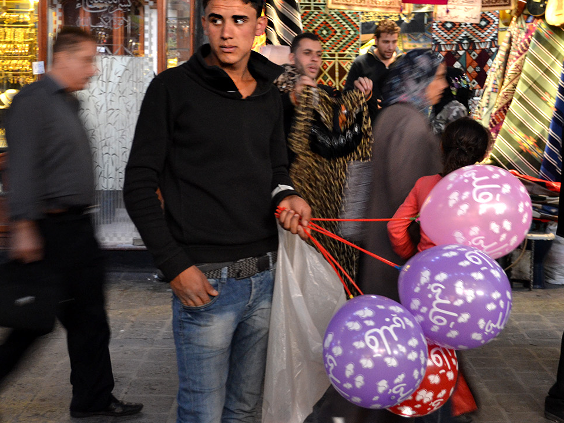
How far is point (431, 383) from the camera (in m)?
2.539
